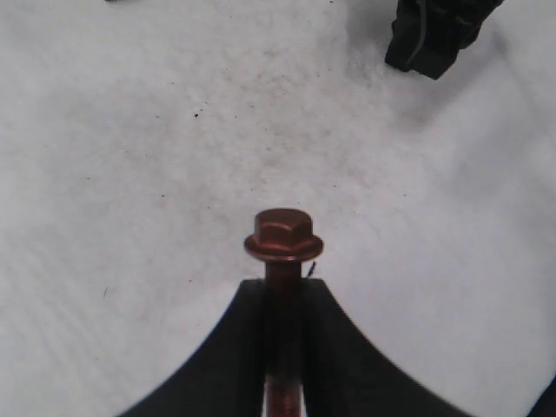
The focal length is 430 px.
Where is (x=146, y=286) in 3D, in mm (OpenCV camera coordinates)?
(-77, 56, 252)

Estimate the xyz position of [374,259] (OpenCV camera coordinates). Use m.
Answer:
(0.066, 0.047, 0.294)

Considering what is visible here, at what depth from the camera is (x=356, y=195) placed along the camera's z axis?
305mm

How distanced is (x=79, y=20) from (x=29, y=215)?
0.137 meters

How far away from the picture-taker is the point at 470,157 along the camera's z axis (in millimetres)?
340

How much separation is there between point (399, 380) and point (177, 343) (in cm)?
20.1

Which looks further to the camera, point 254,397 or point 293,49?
point 293,49

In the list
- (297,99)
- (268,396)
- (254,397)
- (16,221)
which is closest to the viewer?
(254,397)

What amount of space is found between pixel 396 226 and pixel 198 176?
0.143 metres

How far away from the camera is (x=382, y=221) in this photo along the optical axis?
0.998ft

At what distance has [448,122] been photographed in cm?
34.6

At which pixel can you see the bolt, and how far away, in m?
[284, 236], 0.103 m

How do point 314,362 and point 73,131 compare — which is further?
point 73,131

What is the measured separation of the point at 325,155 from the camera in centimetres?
30.9

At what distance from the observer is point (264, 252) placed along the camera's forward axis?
103 millimetres

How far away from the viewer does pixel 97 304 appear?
0.243m

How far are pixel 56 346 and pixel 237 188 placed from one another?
0.136 meters

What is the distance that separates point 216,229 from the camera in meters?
0.273
